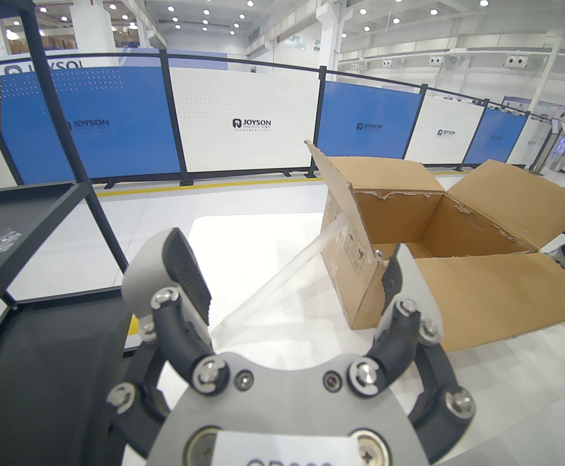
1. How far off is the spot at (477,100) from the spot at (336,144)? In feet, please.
7.6 feet
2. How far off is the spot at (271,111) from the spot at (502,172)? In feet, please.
7.2 feet
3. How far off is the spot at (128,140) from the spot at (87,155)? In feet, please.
1.3 feet
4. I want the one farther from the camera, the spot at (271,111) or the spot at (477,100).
the spot at (477,100)
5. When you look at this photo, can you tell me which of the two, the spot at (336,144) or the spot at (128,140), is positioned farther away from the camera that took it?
the spot at (336,144)
